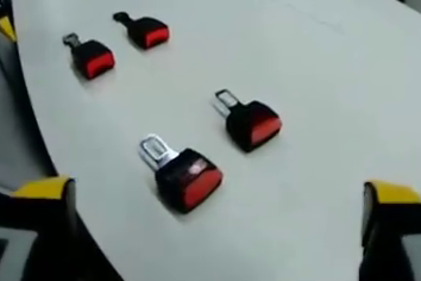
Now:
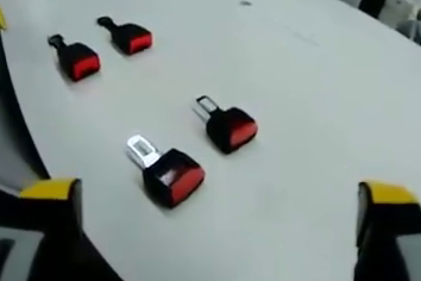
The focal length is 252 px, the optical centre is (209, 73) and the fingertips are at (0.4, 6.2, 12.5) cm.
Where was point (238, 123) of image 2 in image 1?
[260, 118]
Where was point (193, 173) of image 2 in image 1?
[209, 174]
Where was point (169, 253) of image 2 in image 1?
[181, 261]
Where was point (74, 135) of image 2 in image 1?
[86, 136]
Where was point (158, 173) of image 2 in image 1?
[170, 175]
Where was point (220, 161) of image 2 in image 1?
[241, 160]
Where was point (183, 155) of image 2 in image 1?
[198, 155]
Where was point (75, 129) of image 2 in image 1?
[88, 130]
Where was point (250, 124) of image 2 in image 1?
[273, 119]
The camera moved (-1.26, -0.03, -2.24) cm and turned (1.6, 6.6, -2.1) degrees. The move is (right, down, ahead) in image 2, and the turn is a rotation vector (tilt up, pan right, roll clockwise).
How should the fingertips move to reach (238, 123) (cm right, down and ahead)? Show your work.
Match in image 1: (260, 118)
Lens distortion: small
Corrected for the turn = (260, 118) rotated by (-1.6, -6.6, 2.1) degrees = (229, 126)
Disparity in x = 229 − 238 = -9 px, too small to triangulate
Estimated depth ≈ 28.7 cm
Right of the camera = (x − centre x) × depth ÷ focal length = (238 − 209) × 28.7 ÷ 252 = 3.3 cm
Down from the camera = (y − centre y) × depth ÷ focal length = (123 − 73) × 28.7 ÷ 252 = 5.7 cm
Offset = (right, down, depth) − fingertips = (3.3, 5.7, 28.7) − (0.4, 6.2, 12.5) = (2.9, -0.5, 16.2) cm
Is that point where the fingertips would close? no
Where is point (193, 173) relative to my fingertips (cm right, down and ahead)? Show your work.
Match in image 1: (209, 174)
Lens distortion: small
Corrected for the turn = (209, 174) rotated by (-1.6, -6.6, 2.1) degrees = (176, 182)
Disparity in x = 176 − 193 = -17 px
Pixels from centre = 176 − 209 = -33 px
Depth = (focal length × move right − pixels from centre × move ahead) ÷ disparity = (252 × (-1.26) − (-33) × (-2.24)) ÷ (-17) = (-317.52 − 73.92) ÷ (-17) = -391.44 ÷ (-17) = 23.0 cm
Right of the camera ≈ -1.6 cm
Down from the camera ≈ 9.7 cm
Offset = (right, down, depth) − fingertips = (-1.6, 9.7, 23.0) − (0.4, 6.2, 12.5) = (-2.0, 3.5, 10.5) cm
Is that point where the fingertips would close? no
